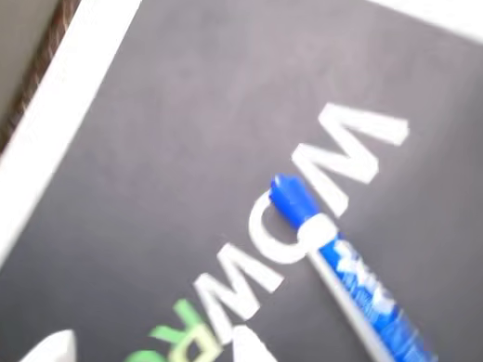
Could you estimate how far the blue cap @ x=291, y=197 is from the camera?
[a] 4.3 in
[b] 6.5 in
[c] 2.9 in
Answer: [b]
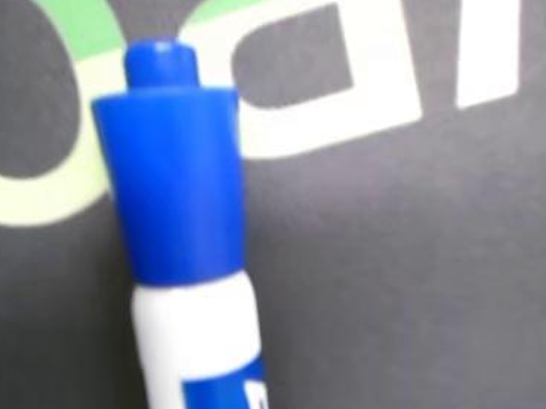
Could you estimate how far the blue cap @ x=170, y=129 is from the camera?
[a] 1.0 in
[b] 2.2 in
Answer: [b]
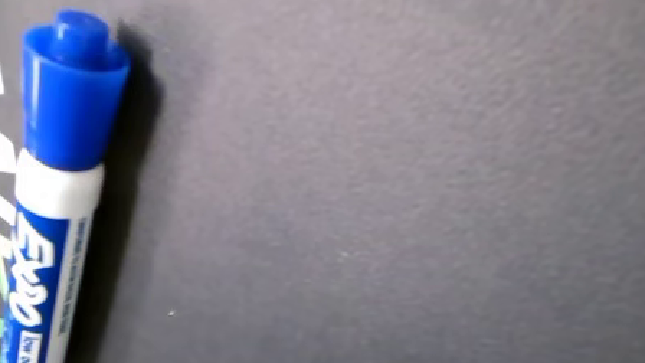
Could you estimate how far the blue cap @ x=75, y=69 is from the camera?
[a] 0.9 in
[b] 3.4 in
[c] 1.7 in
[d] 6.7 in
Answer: [b]
